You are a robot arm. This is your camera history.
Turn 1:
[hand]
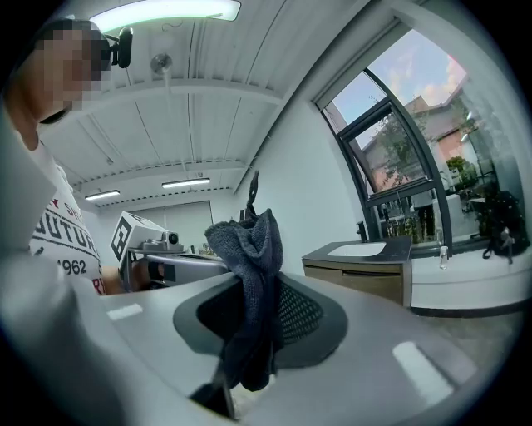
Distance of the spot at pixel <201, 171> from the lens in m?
2.88 m.
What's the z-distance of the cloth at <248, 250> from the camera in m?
0.09 m.
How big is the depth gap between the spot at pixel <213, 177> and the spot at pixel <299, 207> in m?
1.94 m.
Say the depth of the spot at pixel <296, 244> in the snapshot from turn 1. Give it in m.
2.01 m.
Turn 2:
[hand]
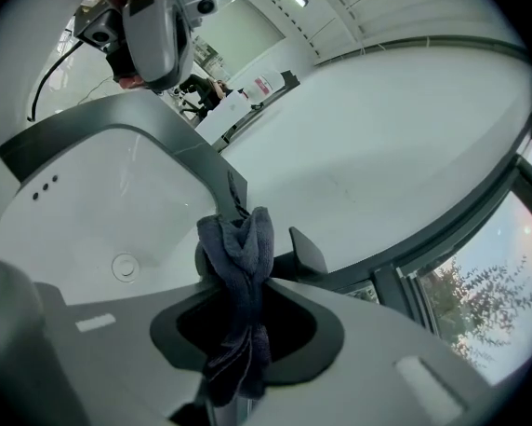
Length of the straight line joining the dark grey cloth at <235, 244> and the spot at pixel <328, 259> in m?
0.34 m.
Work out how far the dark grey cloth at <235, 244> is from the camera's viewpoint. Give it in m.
0.10 m.
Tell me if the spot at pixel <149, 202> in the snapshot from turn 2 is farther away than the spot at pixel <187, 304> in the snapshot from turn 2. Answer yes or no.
Yes.
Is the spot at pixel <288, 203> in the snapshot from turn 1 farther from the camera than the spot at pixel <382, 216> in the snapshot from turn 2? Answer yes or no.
Yes.
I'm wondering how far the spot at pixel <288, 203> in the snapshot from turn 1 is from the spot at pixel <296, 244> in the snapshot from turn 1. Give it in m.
0.69 m.
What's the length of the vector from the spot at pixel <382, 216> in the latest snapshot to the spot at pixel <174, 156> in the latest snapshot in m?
0.48 m.
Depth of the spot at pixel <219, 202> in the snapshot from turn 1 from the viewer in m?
4.76 m.
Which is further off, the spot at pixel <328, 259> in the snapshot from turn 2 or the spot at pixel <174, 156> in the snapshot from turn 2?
The spot at pixel <328, 259> in the snapshot from turn 2.
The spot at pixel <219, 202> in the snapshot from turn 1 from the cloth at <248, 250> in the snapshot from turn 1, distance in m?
4.98 m.
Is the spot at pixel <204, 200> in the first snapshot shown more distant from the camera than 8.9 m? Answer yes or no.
No.
